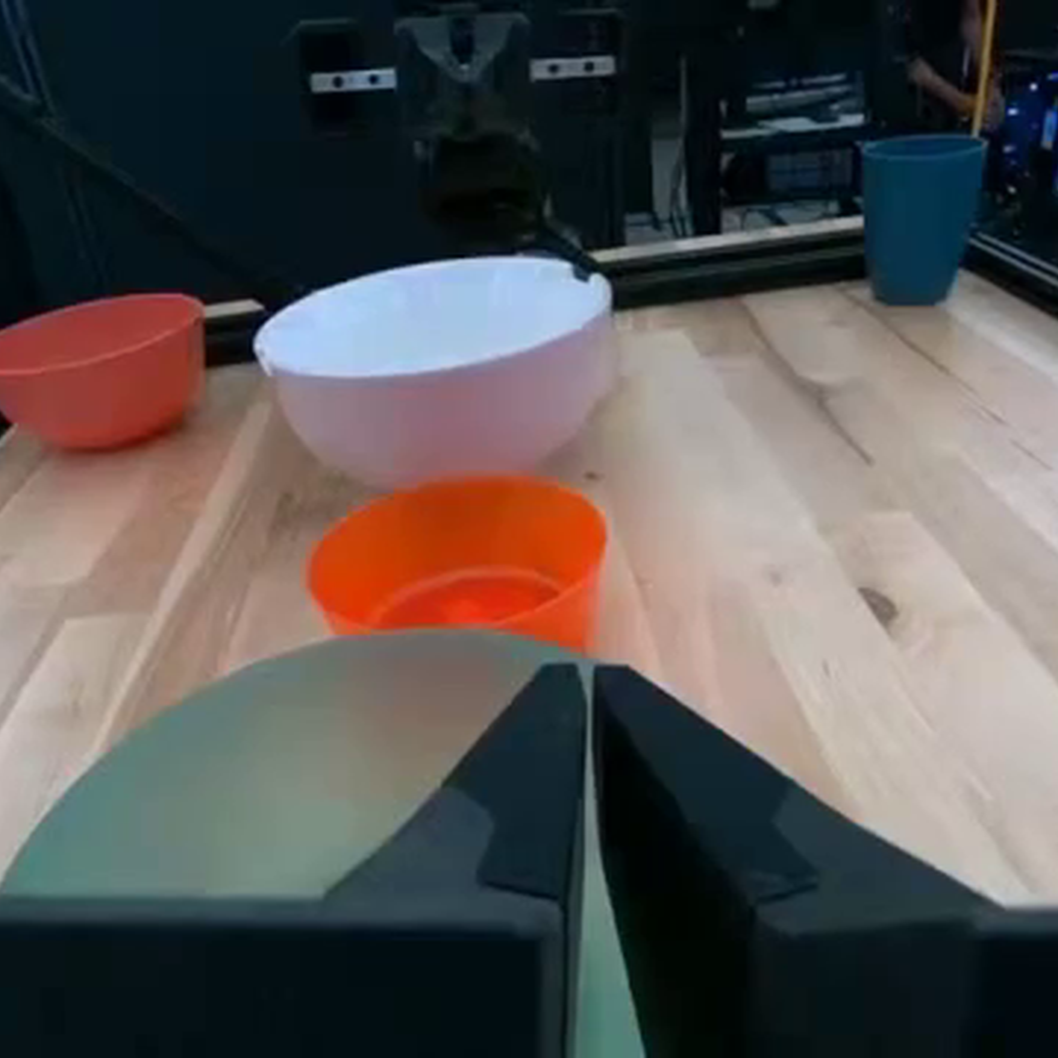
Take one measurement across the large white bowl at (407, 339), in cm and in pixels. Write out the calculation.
Actual span ≈ 16.4 cm
Edges: (277, 392), (612, 350)
Span in the image = √((612 - 277)² + (392 - 350)²) = 338 px
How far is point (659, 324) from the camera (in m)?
0.704
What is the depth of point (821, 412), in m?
0.539
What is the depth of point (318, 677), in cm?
28.4
